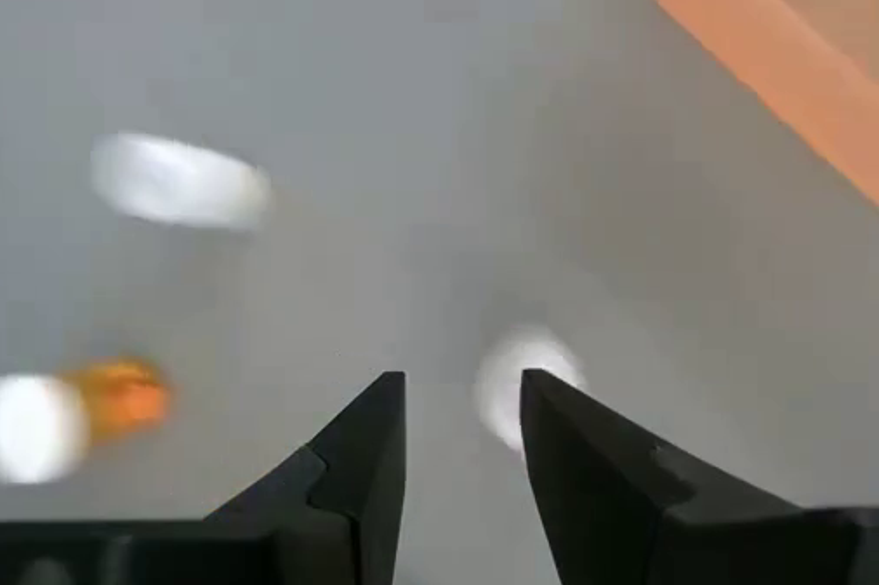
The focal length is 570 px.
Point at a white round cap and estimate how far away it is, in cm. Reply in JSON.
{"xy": [25, 422], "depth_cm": 24.3}
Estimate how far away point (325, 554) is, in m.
0.050
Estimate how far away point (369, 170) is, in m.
0.261
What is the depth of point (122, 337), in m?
0.302
